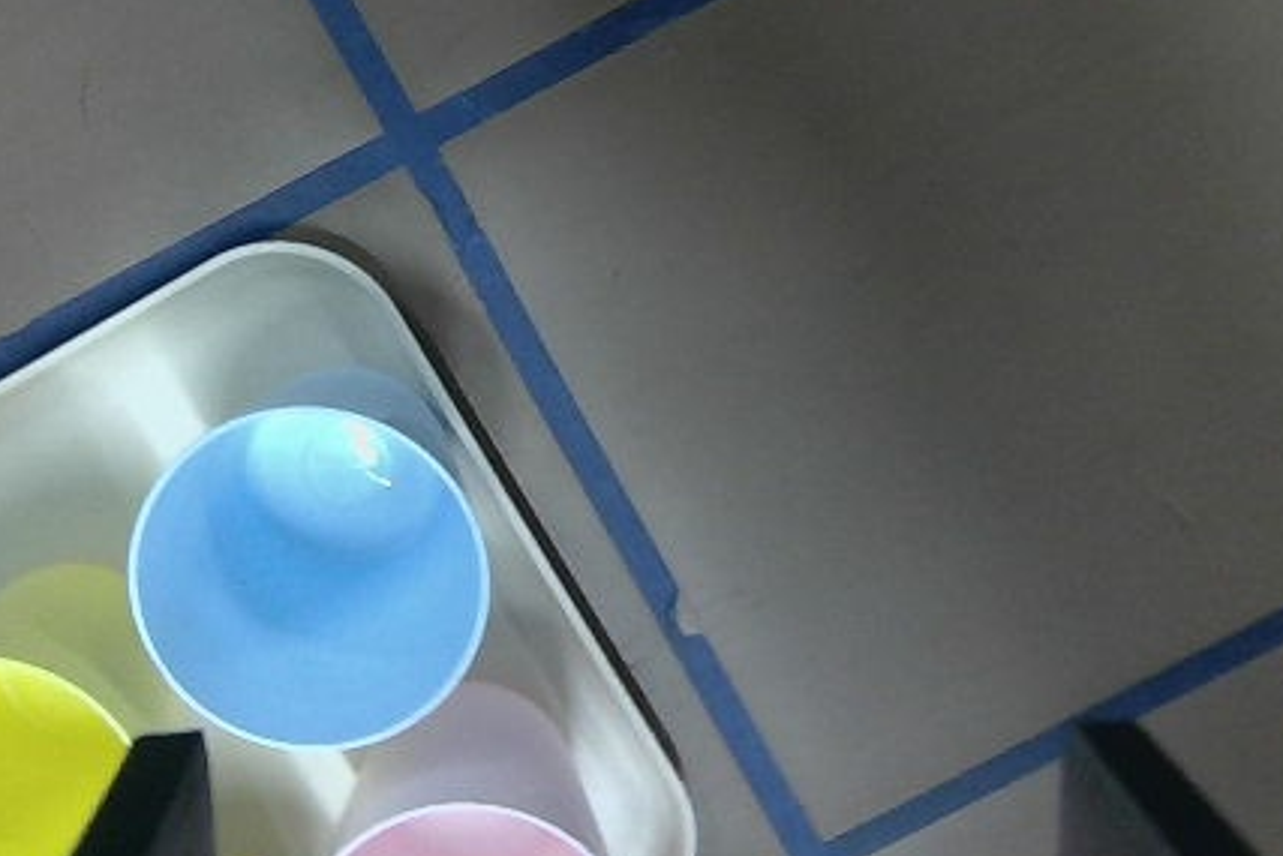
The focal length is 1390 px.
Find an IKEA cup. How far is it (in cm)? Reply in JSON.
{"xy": [307, 551], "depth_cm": 37.6}
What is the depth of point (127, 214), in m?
0.373
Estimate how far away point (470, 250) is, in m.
0.378
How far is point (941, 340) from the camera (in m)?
0.385
